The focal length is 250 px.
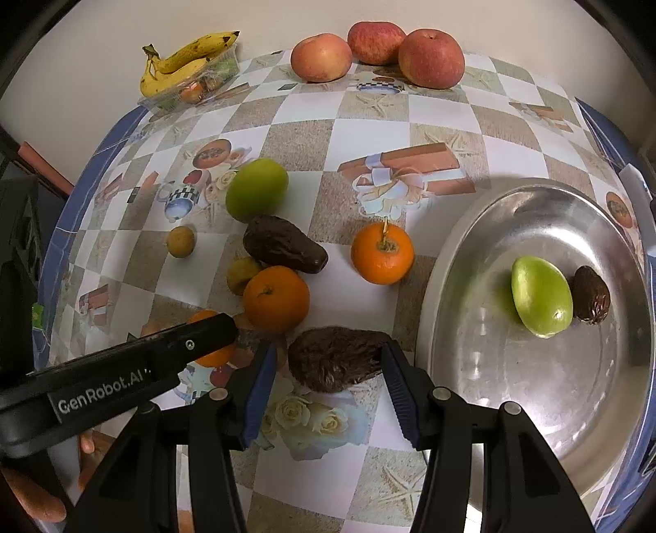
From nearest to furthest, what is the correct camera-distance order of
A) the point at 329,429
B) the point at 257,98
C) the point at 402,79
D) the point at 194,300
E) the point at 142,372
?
the point at 142,372 → the point at 329,429 → the point at 194,300 → the point at 402,79 → the point at 257,98

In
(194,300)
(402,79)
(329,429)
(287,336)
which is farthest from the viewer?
(402,79)

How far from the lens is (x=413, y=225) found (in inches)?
6.31

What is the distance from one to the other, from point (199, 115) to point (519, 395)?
1.488ft

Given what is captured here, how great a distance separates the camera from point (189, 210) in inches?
8.24

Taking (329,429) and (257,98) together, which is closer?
(329,429)

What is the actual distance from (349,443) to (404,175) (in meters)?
0.186

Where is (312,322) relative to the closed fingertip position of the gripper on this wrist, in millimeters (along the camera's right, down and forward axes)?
(-10, -11, 26)

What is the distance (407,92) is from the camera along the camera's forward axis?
19.8 cm

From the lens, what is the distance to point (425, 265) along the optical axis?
15.1 centimetres

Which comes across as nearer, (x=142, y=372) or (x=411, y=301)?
(x=142, y=372)

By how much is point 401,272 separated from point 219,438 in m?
0.114

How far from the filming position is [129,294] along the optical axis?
7.75 inches

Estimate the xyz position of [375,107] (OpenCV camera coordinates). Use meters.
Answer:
(0.046, -0.165, 0.194)

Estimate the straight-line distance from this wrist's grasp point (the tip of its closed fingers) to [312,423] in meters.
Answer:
0.051

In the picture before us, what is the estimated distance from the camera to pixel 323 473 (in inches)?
4.89

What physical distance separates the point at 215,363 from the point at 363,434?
10.1 centimetres

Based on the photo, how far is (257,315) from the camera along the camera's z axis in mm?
133

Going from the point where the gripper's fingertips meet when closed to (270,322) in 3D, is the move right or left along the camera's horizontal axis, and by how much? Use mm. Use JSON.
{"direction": "left", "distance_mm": 31}

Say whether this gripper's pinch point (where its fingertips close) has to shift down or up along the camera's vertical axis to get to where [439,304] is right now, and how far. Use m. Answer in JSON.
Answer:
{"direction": "up", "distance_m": 0.026}

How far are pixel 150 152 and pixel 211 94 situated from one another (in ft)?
0.445

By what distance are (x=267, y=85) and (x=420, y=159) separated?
24.2 centimetres

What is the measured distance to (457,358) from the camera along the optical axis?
0.127m

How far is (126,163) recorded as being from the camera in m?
0.283

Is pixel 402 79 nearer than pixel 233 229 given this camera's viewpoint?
No

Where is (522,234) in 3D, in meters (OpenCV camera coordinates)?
(0.139, -0.034, 0.137)

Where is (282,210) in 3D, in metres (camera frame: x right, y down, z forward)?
(-0.034, -0.054, 0.185)
